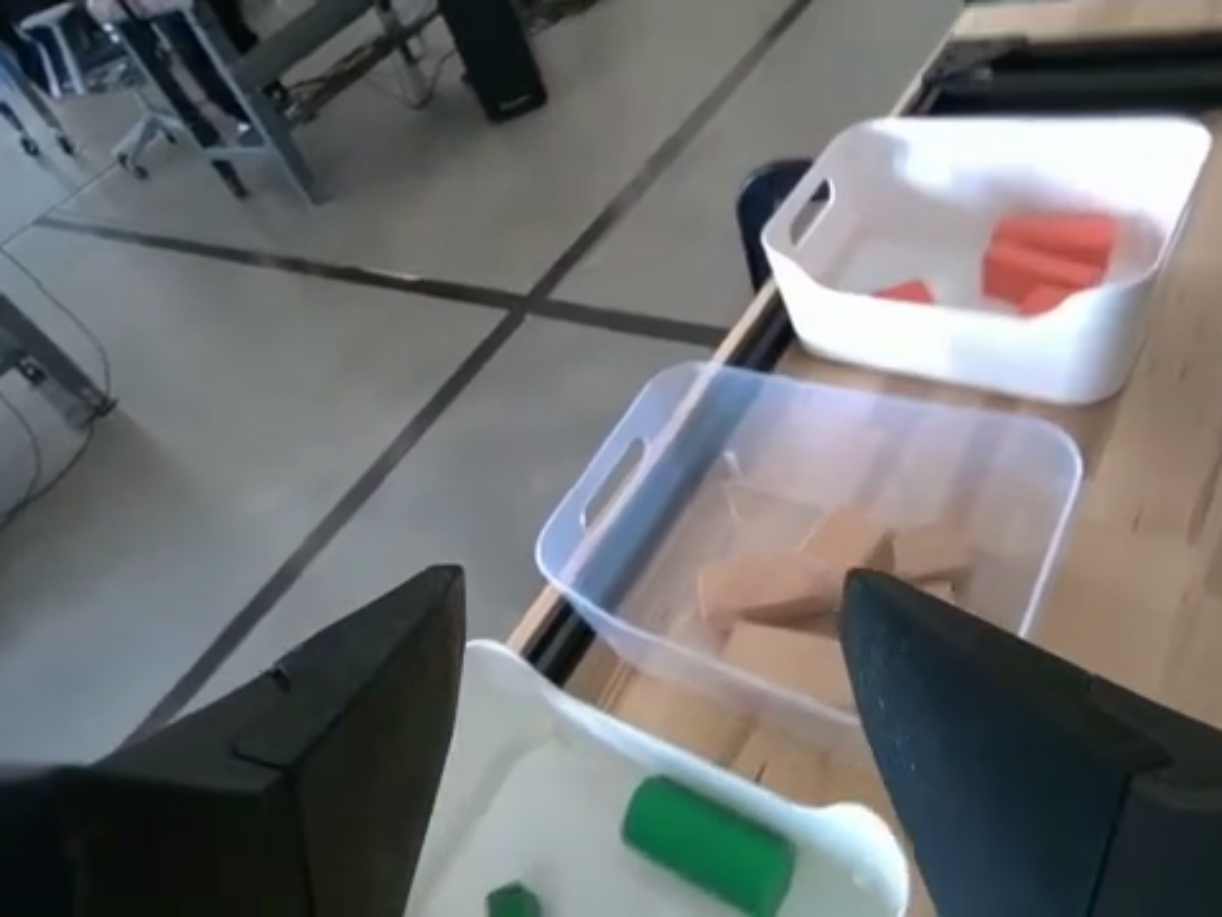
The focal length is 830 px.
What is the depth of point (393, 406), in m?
2.282
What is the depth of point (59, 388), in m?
2.804
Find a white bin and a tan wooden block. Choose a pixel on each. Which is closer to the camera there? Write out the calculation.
White bin: pixel (925, 177), depth ≈ 52.1 cm
Tan wooden block: pixel (754, 587), depth ≈ 39.1 cm
Depths: 39.1 < 52.1
Answer: tan wooden block
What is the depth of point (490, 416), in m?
2.097
